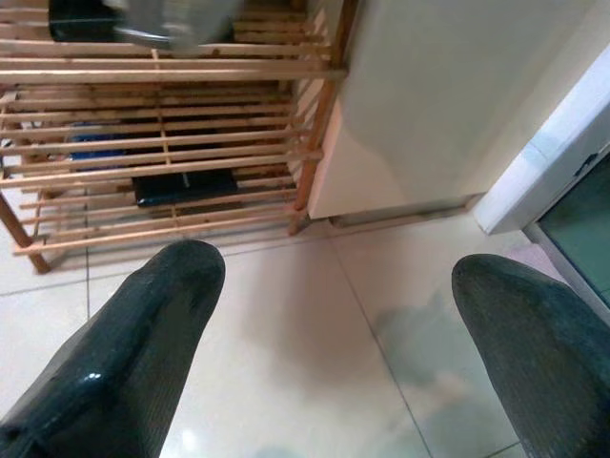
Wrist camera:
Operator: Estimate the distance from the camera to the wooden rack located at (163, 143).
Robot: Roughly 714 mm.
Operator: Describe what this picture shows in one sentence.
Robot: Two dark gripper fingers are spread open above a pale tiled floor, with a slatted wooden rack holding a few dark items beside a cream-coloured wall or panel.
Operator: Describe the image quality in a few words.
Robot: Slightly blurry and grainy
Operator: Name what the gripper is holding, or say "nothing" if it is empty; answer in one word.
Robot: Nothing
